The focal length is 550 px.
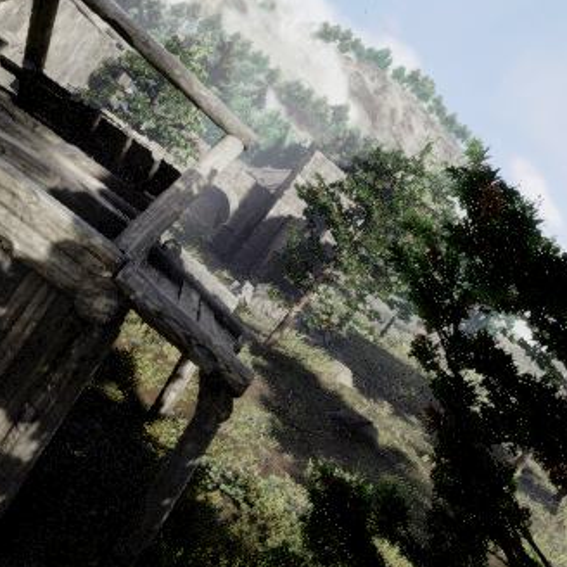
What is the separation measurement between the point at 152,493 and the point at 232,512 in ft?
11.9

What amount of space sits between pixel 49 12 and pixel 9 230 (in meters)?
7.08

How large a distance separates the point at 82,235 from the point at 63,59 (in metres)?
18.7

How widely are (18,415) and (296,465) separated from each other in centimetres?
854

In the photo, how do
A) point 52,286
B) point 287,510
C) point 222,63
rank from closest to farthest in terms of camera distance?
point 52,286, point 287,510, point 222,63

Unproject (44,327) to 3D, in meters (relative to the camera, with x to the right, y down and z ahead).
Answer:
(-3.08, 0.54, 7.79)

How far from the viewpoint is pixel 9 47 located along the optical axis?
885 inches

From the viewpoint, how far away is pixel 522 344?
23.1m

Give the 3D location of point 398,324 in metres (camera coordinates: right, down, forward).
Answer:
(10.99, 3.72, 51.67)

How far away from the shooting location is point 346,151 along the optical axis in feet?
245

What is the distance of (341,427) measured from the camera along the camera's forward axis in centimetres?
1907

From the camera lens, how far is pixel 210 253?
35960 mm

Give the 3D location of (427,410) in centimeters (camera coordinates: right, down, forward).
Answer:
(161, 138, 606)

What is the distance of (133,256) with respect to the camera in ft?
26.5

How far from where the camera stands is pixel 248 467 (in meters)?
13.2

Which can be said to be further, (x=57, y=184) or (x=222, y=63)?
(x=222, y=63)

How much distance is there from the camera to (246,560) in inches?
410

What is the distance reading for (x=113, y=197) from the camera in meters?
11.8

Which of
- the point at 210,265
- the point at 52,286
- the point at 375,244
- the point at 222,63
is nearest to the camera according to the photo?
the point at 52,286

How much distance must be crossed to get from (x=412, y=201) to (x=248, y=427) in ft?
31.9

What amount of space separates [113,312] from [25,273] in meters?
1.20

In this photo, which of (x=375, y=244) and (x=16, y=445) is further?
(x=375, y=244)

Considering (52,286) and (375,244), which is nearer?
(52,286)
